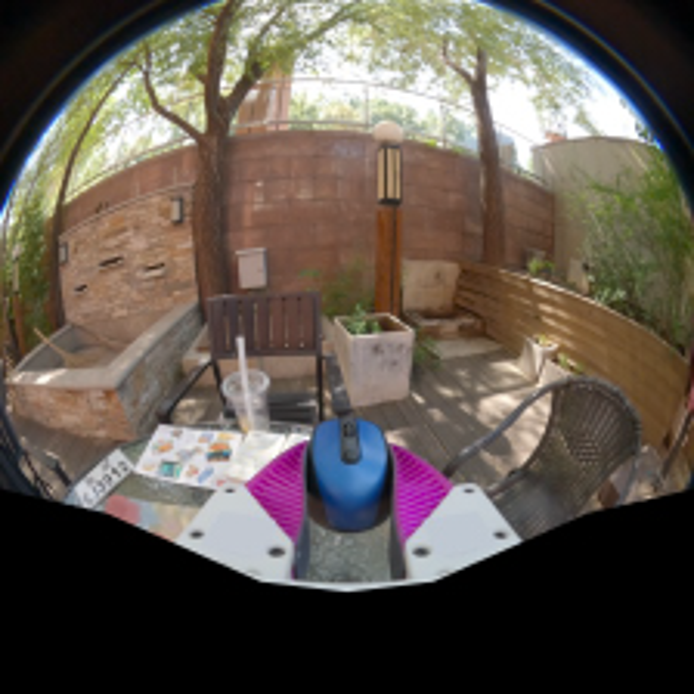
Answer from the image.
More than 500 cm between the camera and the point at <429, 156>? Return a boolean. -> false
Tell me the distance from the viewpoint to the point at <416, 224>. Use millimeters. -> around 3208 mm
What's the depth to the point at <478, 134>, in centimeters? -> around 237.0 cm
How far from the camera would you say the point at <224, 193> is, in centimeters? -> around 256.4 cm
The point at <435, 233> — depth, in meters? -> around 3.306 m
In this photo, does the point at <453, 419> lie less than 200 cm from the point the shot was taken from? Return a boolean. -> true
